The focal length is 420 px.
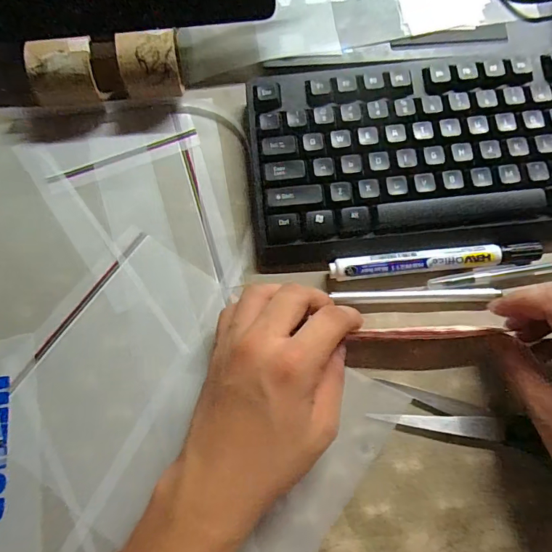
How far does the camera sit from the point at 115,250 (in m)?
0.299

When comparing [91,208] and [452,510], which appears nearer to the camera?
[452,510]

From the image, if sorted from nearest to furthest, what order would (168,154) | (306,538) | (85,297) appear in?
(306,538), (85,297), (168,154)

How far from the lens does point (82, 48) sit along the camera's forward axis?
11.43 inches

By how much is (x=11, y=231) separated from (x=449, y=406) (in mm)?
318

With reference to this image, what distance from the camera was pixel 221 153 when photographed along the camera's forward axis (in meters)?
0.321

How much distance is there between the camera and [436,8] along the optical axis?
1.091 ft

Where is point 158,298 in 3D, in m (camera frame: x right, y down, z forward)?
(-0.081, 0.015, 0.294)

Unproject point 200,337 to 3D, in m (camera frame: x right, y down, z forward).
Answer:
(-0.051, 0.042, 0.286)

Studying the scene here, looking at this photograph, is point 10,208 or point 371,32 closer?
point 10,208

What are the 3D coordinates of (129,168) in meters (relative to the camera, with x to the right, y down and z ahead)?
(-0.109, -0.080, 0.315)

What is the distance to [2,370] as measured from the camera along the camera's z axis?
0.276 meters

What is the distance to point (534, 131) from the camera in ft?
0.953

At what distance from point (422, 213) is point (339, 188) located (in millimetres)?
59

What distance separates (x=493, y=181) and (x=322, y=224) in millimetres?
119

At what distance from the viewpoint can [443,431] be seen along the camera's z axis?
266 mm

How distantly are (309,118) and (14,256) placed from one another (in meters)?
0.225

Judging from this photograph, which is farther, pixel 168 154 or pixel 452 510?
pixel 168 154

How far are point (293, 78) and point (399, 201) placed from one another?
0.119m

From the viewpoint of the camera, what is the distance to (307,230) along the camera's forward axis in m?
0.282

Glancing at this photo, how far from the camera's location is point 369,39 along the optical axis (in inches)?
12.99

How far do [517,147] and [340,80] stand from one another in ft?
0.428

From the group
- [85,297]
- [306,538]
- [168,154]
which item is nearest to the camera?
[306,538]
